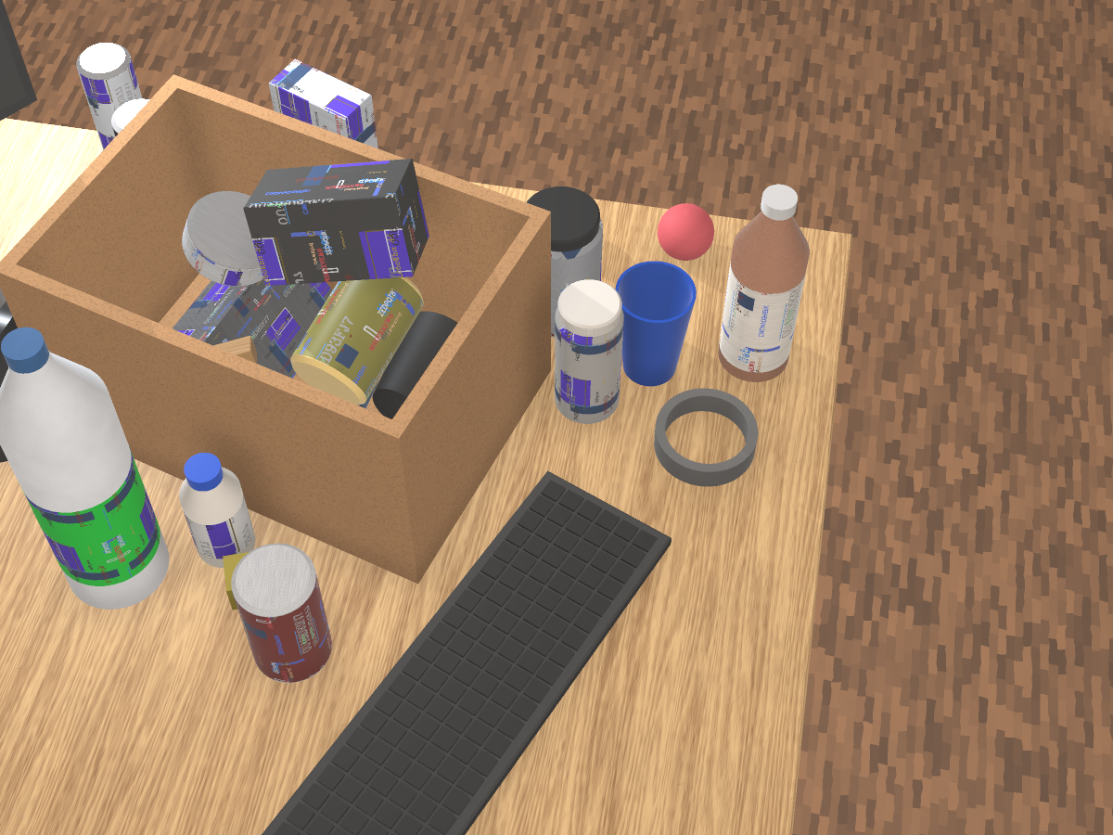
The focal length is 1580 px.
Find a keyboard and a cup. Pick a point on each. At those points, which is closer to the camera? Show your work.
Keyboard: pixel (480, 673), depth: about 130.5 cm
Cup: pixel (654, 301), depth: about 147.8 cm
Comparison: 130.5 < 147.8
Closer: keyboard
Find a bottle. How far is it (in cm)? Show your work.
Position in the image: (764, 289)
Edges: (728, 276), (801, 290)
Size in the image = sqrt((801 - 728)^2 + (290 - 276)^2) = 74 px
Actual size: about 6.6 cm
Depth = focal length * actual size / size in the image = 1580 * 6.6 / 74 = 140.9 cm
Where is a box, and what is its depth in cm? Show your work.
Position in the image: (338, 223)
Edges: (249, 230), (424, 216)
Size in the image = sqrt((424 - 249)^2 + (230 - 216)^2) = 176 px
Actual size: about 14.7 cm
Depth = focal length * actual size / size in the image = 1580 * 14.7 / 176 = 132.0 cm
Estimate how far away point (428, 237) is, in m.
1.412
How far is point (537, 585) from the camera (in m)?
1.350
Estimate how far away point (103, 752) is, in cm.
127.7
